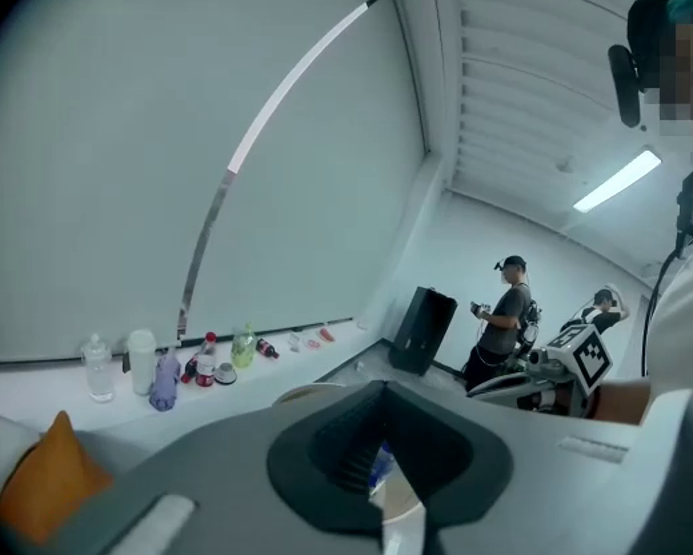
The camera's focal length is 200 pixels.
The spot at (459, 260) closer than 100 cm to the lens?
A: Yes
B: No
B
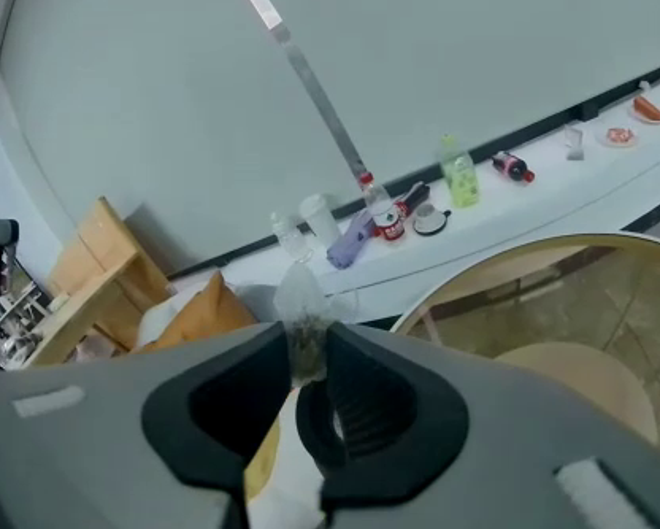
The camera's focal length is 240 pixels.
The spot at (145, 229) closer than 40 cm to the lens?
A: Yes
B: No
B
